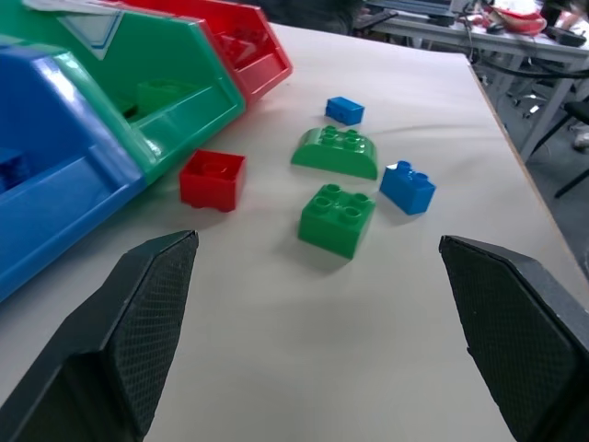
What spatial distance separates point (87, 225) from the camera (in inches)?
5.73

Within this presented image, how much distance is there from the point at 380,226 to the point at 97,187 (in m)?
0.153

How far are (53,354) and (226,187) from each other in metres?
0.151

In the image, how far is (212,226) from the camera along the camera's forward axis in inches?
7.95

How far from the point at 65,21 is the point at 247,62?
137 mm

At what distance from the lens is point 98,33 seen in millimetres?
263

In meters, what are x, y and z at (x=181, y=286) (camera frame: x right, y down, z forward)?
(-0.028, 0.016, 0.090)

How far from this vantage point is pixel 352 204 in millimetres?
198

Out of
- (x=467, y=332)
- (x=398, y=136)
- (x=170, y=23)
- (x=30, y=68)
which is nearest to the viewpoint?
(x=467, y=332)

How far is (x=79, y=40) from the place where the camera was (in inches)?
10.58

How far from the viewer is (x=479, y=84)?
0.524m

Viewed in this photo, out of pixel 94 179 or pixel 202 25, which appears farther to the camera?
pixel 202 25

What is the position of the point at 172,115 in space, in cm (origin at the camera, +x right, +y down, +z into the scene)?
(-7.0, -6.2, 20.9)

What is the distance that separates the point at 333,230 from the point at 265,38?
244 mm

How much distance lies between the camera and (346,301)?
170 mm

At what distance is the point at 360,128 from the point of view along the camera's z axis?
13.34 inches

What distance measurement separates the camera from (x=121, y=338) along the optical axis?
0.060m

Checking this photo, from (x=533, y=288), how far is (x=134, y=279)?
0.250 ft

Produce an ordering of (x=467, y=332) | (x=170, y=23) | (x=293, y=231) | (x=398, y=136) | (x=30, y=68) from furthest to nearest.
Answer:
(x=398, y=136)
(x=170, y=23)
(x=293, y=231)
(x=30, y=68)
(x=467, y=332)

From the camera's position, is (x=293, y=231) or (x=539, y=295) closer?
(x=539, y=295)

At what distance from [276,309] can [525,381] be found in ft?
0.354

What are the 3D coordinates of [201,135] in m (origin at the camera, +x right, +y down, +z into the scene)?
(-0.057, -0.053, 0.222)

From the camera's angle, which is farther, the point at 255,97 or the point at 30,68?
the point at 255,97
